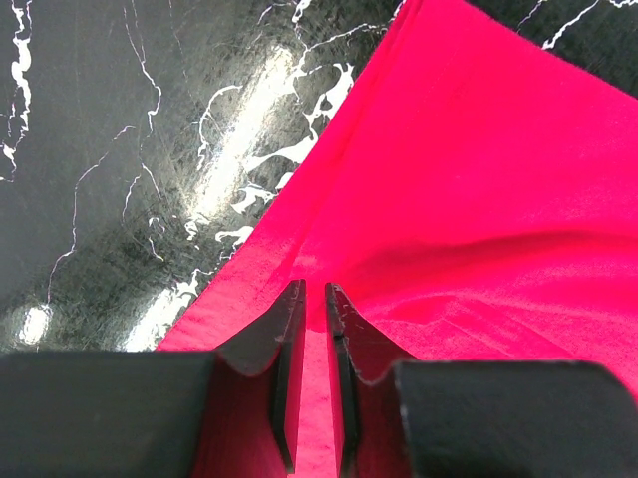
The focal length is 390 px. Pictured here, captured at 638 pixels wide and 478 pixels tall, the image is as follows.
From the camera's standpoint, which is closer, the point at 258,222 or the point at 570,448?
the point at 570,448

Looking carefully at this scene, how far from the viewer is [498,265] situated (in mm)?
159

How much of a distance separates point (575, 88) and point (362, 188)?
0.08 metres

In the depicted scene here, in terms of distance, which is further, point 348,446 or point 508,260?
point 508,260

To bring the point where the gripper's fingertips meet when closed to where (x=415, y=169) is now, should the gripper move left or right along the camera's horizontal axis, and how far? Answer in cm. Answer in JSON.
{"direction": "right", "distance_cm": 3.8}

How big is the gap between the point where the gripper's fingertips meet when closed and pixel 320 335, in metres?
0.05

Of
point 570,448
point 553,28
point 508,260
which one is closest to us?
point 570,448

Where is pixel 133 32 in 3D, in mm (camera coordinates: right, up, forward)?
(-71, 80, 146)

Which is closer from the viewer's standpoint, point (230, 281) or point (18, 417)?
point (18, 417)

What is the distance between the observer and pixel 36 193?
18.1 cm

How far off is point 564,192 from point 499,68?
54 mm

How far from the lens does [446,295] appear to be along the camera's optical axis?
0.17 meters

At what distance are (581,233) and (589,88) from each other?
5.5 centimetres

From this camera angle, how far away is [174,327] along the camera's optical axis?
0.675ft

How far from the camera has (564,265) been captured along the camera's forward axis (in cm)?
15.6

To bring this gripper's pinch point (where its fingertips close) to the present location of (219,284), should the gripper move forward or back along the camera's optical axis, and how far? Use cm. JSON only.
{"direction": "forward", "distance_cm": 4.2}

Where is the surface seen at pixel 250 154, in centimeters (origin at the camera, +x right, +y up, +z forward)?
(-2.9, 3.7, 16.1)

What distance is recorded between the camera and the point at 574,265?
0.511ft

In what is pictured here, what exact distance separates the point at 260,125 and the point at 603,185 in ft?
0.44

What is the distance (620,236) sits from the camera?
15.2 cm

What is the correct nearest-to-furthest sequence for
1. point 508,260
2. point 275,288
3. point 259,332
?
point 259,332 < point 508,260 < point 275,288

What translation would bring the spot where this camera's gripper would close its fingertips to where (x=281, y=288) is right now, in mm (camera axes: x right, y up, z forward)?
(-16, -2, 34)

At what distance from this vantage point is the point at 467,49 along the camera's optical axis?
13.2 cm

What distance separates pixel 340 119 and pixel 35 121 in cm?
13.2

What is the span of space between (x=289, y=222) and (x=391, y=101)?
0.07 m

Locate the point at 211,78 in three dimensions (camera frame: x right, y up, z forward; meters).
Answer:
(-0.042, 0.064, 0.150)

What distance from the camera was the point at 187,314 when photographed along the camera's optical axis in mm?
201
